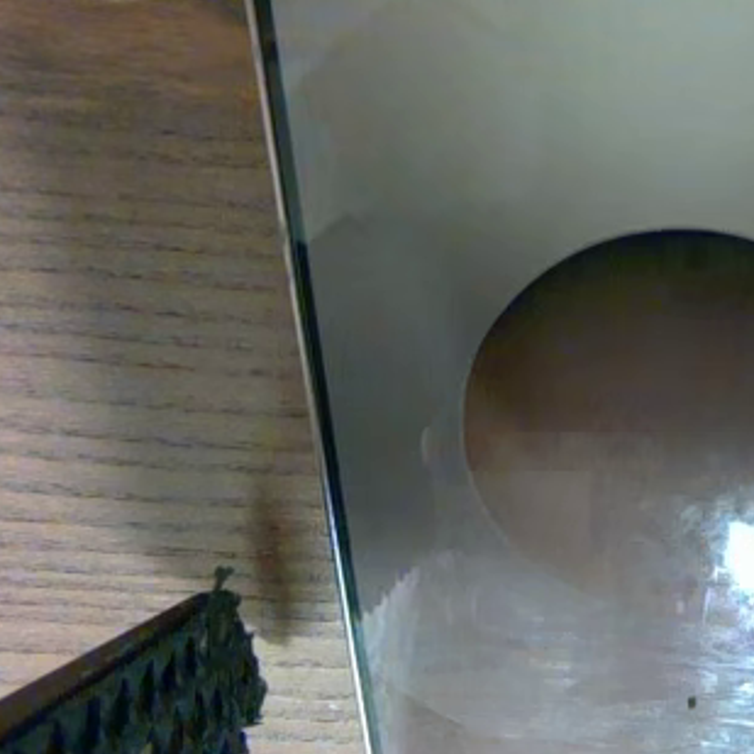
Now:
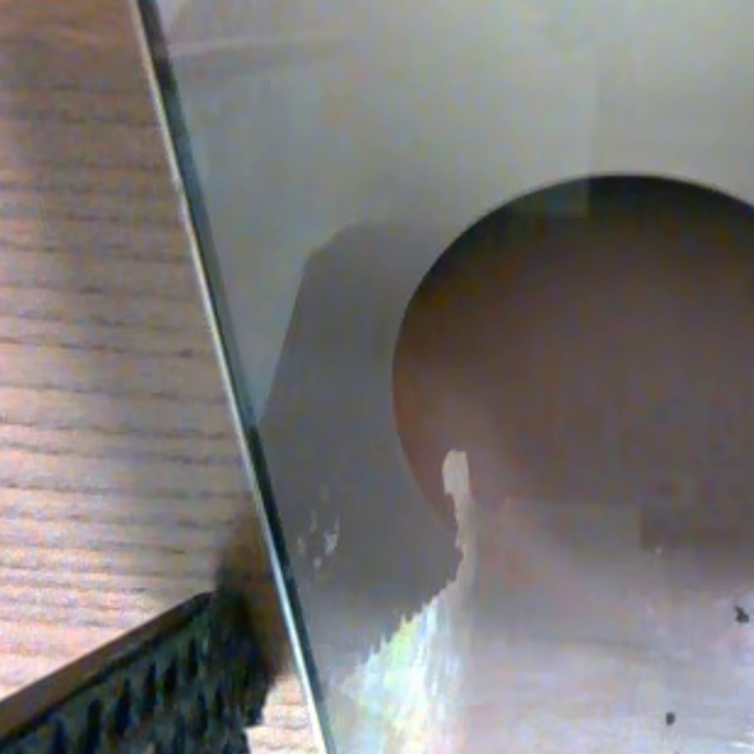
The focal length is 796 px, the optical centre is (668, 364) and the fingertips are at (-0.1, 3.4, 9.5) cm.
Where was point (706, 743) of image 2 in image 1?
[722, 723]
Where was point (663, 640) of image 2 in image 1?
[688, 631]
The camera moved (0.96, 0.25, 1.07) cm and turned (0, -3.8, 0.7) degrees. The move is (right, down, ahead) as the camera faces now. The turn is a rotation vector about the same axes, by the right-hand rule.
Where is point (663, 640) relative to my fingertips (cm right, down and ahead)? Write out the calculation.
Same point in image 1: (688, 631)
Lens distortion: small
Corrected for the turn = (688, 631) rotated by (0, 3.8, -0.7) degrees = (744, 631)
Shift in x = 744 - 663 = 81 px
Pixels from centre = 744 - 668 = 76 px
Depth = (focal length × move right - pixels from centre × move ahead) / shift = (796 × 0.96 - 76 × 1.07) / 81 = (764.16 - 81.32) / 81 = 682.84 / 81 = 8.4 cm
Right of the camera = (x - centre x) × depth / focal length = (663 - 668) × 8.4 / 796 = -0.1 cm
Down from the camera = (y - centre y) × depth / focal length = (640 - 364) × 8.4 / 796 = 2.9 cm
From the fingertips = (right, down, depth) - fingertips = (-0.1, 2.9, 8.4) - (-0.1, 3.4, 9.5) = (0.0, -0.5, -1.1) cm
Between the fingers? yes
